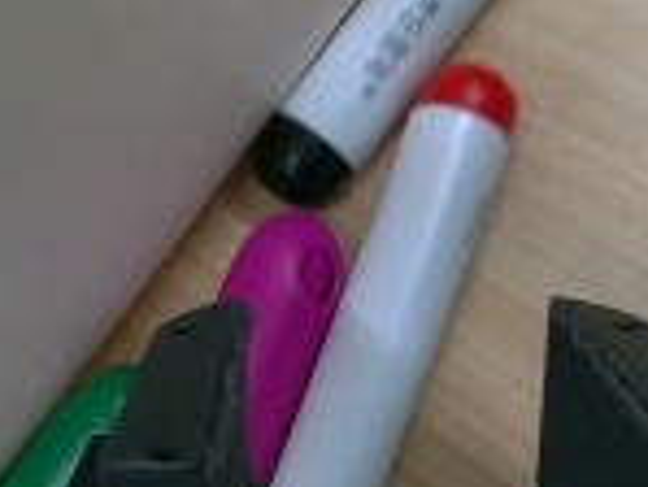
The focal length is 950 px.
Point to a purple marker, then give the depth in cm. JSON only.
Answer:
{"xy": [284, 310], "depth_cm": 12.7}

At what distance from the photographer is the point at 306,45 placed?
5.33 inches

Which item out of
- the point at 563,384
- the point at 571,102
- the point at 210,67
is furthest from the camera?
the point at 571,102

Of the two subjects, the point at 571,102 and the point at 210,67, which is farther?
the point at 571,102

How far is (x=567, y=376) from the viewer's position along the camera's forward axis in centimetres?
9.1

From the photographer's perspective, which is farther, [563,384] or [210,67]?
[210,67]

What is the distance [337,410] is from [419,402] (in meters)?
0.017

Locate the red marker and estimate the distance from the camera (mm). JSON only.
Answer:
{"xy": [389, 354], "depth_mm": 125}

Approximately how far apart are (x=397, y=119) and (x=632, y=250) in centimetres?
3.9

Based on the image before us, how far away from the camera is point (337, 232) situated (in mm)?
144

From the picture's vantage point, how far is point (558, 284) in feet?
0.448

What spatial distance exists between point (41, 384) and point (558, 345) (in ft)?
0.232

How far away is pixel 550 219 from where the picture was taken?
5.50 inches

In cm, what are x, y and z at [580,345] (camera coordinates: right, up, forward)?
(2.4, -1.0, 8.9)

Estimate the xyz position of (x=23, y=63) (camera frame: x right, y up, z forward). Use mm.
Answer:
(-30, 18, 97)

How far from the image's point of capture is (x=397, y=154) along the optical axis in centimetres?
13.5

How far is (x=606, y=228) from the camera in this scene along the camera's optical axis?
5.41 inches

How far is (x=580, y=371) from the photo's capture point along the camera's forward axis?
0.289 feet
